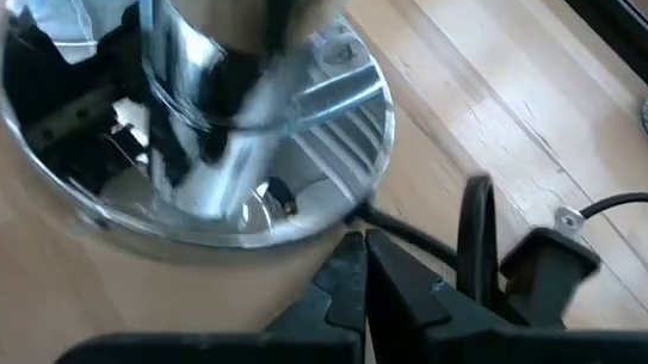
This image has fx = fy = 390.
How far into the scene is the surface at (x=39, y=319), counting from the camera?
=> Its depth is about 8.4 centimeters.
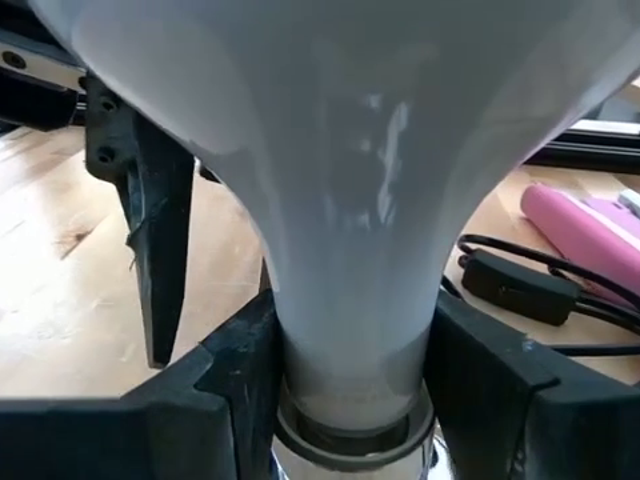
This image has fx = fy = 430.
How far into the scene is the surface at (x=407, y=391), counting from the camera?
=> Its depth is about 9.0 centimeters.
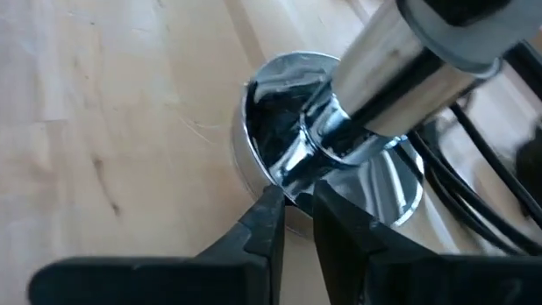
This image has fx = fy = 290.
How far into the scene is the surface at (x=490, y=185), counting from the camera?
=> Its depth is about 19.2 centimeters.
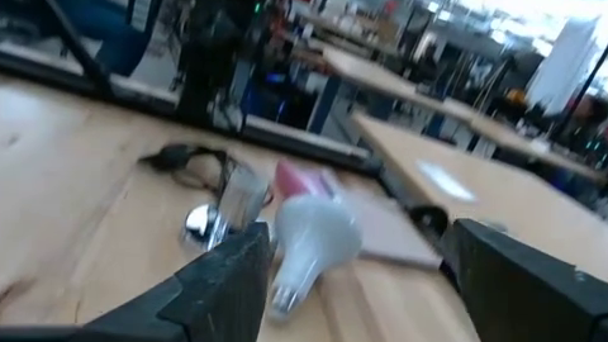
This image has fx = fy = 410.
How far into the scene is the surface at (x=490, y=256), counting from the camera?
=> Its depth is about 8.5 centimeters.
